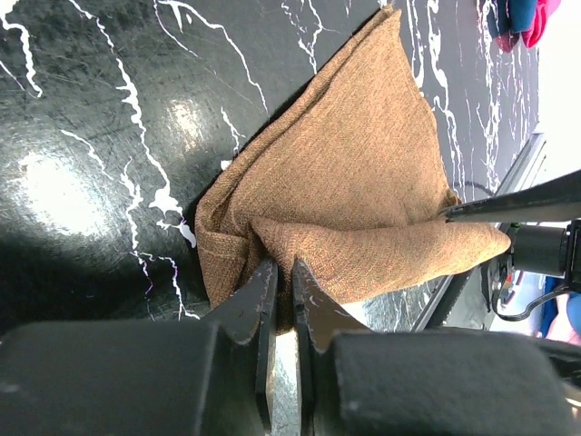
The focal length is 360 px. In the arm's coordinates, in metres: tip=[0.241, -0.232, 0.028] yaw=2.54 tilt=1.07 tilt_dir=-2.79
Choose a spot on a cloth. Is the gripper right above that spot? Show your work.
Cloth: at (339, 188)
Going straight down, the gripper lands at: (255, 260)
Offset right in the image ≈ 0.060 m
Offset up in the image ≈ 0.035 m
Image right, in the arm's axes = (cos(yaw), sin(yaw)) = (cos(2.54), sin(2.54)) = (-0.824, 0.566)
Image up, in the arm's axes = (-sin(yaw), cos(yaw)) = (-0.566, -0.824)
Move = offset right × image right + offset up × image up = 0.060 × (-0.824, 0.566) + 0.035 × (-0.566, -0.824) = (-0.069, 0.005) m
New position = tip + move = (0.241, -0.232) + (-0.069, 0.005) = (0.172, -0.227) m
Length of the move = √((-0.069)² + 0.005²) = 0.069 m
Lined up (within 0.02 m)? 0.069 ≥ 0.02, so no
